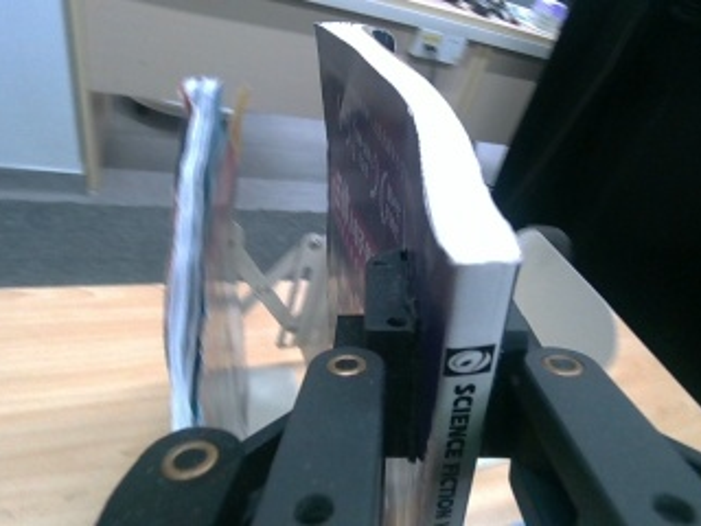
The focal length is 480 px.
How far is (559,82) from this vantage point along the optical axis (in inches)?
54.68

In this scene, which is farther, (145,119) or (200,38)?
(145,119)

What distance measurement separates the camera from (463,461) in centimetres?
7.8

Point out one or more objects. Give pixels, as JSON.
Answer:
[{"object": "thin coloured sheaf", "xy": [191, 253]}]

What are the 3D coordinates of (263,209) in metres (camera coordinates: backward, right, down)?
(-1.699, -0.303, -0.190)

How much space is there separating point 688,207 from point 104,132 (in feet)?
6.327

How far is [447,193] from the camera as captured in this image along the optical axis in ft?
0.222

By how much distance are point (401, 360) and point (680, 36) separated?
1626 millimetres

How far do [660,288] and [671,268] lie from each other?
0.067 metres

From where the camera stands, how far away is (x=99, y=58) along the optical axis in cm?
130.3

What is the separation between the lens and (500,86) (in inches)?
65.75

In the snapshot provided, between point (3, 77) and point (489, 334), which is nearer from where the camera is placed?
point (489, 334)

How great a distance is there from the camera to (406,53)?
1.492m

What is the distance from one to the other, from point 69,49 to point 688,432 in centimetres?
155.0

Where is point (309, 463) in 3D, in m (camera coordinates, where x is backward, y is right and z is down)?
(-0.054, -0.005, 0.023)

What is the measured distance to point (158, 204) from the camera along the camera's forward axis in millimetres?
1586

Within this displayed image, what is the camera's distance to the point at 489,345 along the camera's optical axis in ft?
0.213

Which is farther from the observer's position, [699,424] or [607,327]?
[699,424]
